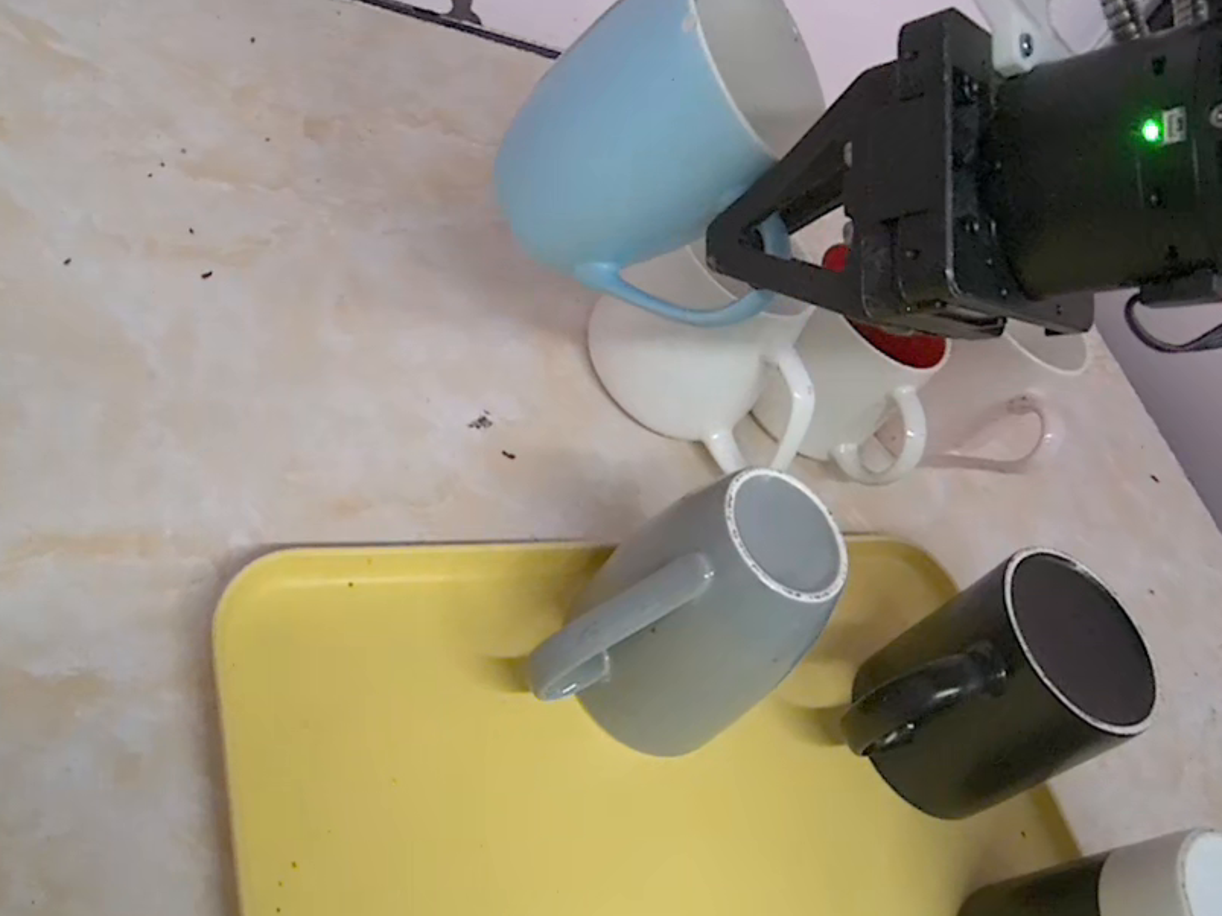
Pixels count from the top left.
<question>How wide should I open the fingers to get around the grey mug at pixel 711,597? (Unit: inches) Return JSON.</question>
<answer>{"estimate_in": 2.9}</answer>
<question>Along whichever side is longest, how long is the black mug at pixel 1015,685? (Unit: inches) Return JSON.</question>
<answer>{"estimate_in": 4.7}</answer>
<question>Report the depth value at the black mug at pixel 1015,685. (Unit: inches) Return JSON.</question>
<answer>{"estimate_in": 15.7}</answer>
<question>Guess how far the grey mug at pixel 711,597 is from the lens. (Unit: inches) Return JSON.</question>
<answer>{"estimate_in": 13.9}</answer>
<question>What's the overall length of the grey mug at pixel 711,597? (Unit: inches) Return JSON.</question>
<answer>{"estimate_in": 4.6}</answer>
